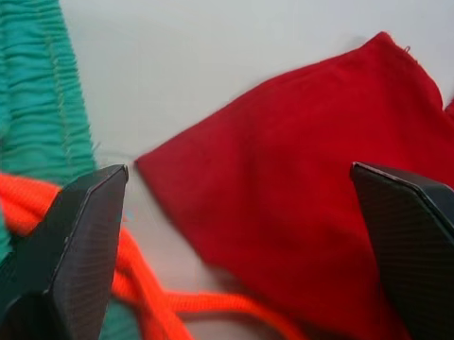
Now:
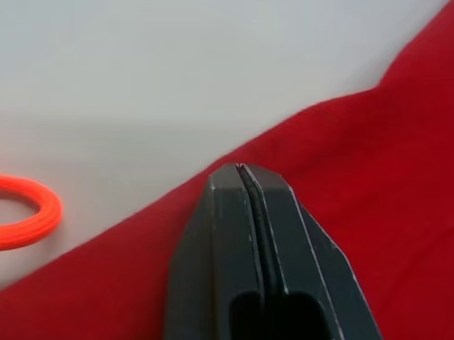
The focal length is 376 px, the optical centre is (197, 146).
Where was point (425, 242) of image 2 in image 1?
out of view
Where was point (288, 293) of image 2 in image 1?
on the gripper
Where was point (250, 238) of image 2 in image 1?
on the gripper
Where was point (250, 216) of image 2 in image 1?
on the gripper
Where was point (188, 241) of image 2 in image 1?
on the gripper
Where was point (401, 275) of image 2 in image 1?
out of view
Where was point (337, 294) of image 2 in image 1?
on the gripper
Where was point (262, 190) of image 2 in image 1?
on the gripper
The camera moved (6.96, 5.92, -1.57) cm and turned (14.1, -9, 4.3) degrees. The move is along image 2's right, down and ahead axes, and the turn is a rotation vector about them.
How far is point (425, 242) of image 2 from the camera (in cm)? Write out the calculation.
Same point in image 1: out of view, so can't triangulate
Depth by eye ≈ 9.3 cm
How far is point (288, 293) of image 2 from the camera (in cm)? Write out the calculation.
Same point in image 1: it moves with the camera, so can't triangulate
Depth by eye ≈ 5.5 cm
